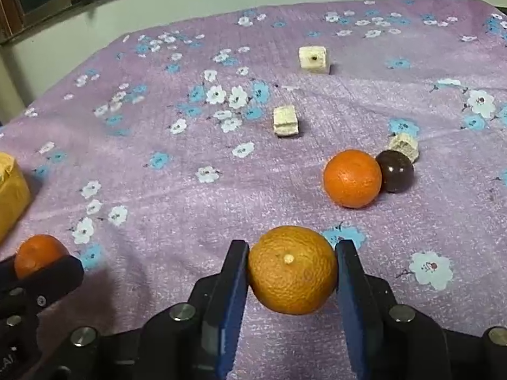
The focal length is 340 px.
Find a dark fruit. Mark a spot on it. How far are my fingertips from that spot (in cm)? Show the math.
Where the fingertips would meet: pixel (291, 259), depth ~ 12.9 cm
Dark fruit: pixel (397, 169), depth ~ 18.7 cm
Forward = object depth - fingertip depth = 18.7 - 12.9 = 5.8 cm
Right of the fingertips ~ 6.1 cm
Down from the fingertips ~ -3.5 cm
Straight-line distance = sqrt(forward**2 + right**2 + down**2) = sqrt(5.8**2 + 6.1**2 + (-3.5)**2) = 9.1 cm
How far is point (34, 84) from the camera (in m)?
1.521
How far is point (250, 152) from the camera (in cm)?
24.4
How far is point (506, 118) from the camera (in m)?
0.220
